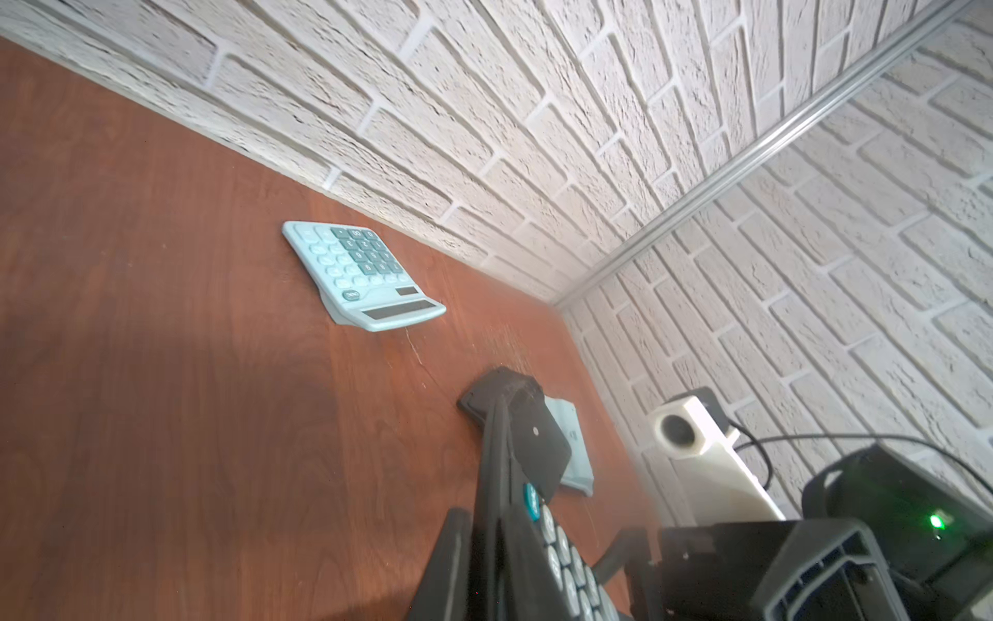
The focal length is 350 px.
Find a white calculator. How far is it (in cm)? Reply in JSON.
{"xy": [370, 294], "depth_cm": 34.9}
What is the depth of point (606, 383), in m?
0.779
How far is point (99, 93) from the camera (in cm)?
28.4
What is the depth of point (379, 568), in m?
0.242
